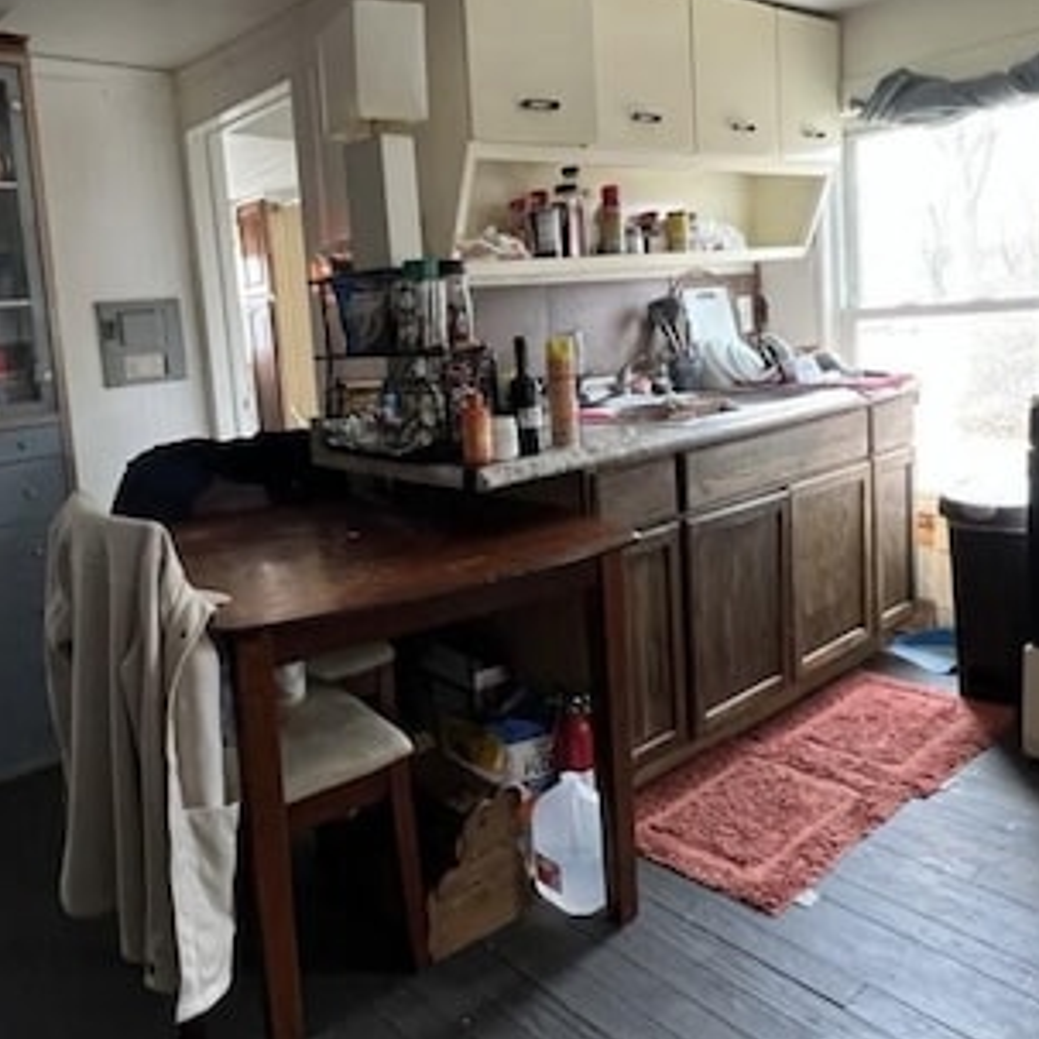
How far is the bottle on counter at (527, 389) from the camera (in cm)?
206.8
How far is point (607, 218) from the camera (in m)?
2.811
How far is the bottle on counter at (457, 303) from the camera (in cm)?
208.2
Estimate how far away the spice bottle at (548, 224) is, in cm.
267.4
